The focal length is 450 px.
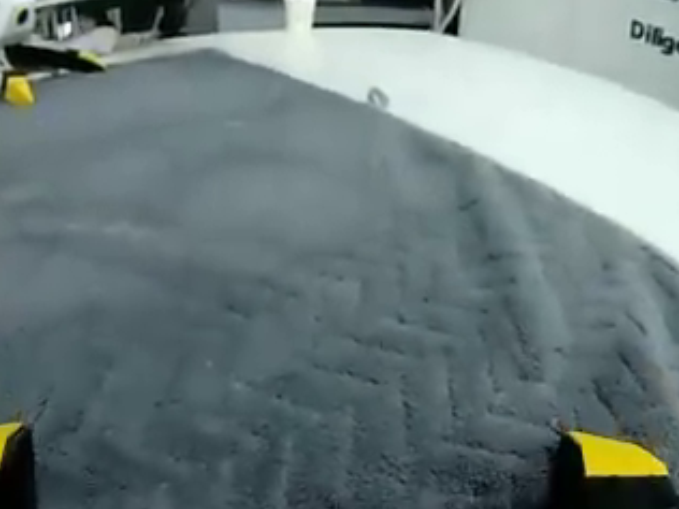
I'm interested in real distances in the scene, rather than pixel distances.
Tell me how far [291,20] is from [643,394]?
1.002 metres

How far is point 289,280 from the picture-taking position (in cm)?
17.2

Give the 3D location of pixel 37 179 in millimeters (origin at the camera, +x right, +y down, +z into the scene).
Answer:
(-184, -45, 233)

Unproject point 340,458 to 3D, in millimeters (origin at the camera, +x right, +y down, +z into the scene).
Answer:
(1, 53, 110)

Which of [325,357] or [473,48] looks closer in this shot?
[325,357]

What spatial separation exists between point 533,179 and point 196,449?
0.873 feet

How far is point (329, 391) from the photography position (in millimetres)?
129

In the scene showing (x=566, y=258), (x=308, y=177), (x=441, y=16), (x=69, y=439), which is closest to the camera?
(x=69, y=439)

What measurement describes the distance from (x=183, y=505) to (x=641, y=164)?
0.443m

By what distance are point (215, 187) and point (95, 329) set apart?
11.6 cm

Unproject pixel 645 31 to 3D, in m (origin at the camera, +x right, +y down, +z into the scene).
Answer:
(1.747, -1.177, 1.879)

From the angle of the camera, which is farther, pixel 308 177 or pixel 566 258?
pixel 308 177

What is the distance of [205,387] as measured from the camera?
0.411 feet

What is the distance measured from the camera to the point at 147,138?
0.968 ft

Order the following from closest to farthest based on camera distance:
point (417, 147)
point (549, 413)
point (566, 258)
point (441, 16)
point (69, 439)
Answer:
point (69, 439) → point (549, 413) → point (566, 258) → point (417, 147) → point (441, 16)

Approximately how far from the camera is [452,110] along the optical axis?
418 millimetres

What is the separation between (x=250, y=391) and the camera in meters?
0.126

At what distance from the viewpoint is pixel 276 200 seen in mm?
227

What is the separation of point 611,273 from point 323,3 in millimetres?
2719

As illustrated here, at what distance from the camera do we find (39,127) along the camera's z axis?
1.049 ft

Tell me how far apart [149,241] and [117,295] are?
0.126 ft

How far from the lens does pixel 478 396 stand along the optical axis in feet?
0.427

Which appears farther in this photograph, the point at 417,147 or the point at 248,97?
the point at 248,97
